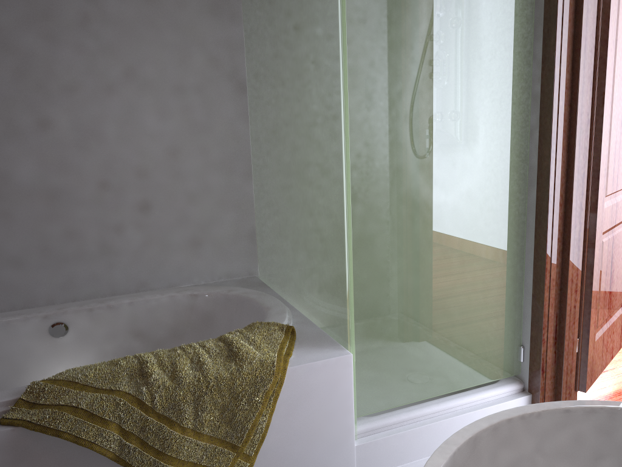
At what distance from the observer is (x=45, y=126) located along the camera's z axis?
220cm

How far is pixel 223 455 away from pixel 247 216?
4.16 ft

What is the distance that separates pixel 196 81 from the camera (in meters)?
2.40

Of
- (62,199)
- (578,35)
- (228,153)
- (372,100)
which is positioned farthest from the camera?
(228,153)

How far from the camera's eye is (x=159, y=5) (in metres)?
2.29

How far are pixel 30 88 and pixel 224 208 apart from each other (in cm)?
93

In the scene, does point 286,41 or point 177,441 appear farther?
point 286,41

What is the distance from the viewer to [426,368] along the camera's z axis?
1914 millimetres

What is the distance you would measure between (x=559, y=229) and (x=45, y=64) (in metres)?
2.07

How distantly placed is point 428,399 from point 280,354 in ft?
2.87

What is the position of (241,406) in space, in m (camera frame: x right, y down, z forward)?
(-0.20, 0.50, 1.56)

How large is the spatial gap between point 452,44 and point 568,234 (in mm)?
782

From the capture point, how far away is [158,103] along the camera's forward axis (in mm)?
2354

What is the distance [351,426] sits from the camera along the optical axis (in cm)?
176

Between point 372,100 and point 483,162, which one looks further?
point 483,162

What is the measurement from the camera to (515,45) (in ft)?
6.00

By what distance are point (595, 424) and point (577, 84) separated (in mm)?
1539

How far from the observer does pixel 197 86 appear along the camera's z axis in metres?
2.41

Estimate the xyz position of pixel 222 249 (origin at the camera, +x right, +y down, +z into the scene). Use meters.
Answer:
(-0.42, 0.08, 2.58)

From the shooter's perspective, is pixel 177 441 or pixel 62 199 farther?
pixel 62 199

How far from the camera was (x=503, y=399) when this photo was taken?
2034mm

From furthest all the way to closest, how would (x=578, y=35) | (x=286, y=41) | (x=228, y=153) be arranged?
(x=228, y=153), (x=286, y=41), (x=578, y=35)

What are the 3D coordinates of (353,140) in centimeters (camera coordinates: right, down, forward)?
(13, -29, 166)
